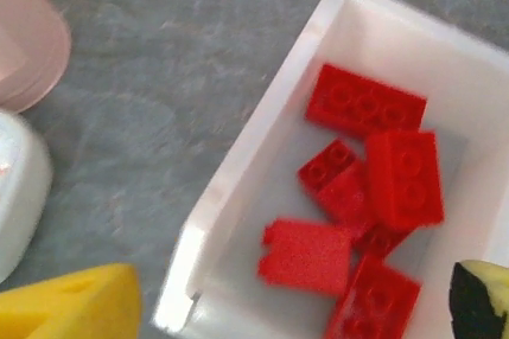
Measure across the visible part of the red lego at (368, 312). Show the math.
Actual size ≈ 3.3 cm
Endpoints: (341, 299), (404, 330)
Size in pixels = sqrt((404 - 341)^2 + (330 - 299)^2) = 70 px
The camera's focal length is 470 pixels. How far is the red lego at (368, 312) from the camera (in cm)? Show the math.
Distance from the camera = focal length * actual size / size in pixels = 470 * 3.3 / 70 = 22.2 cm
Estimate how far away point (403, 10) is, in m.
0.227
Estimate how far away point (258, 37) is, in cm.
30.5
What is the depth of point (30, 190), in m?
0.231
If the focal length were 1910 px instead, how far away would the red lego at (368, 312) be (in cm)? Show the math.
Distance from the camera = focal length * actual size / size in pixels = 1910 * 3.3 / 70 = 90.0 cm
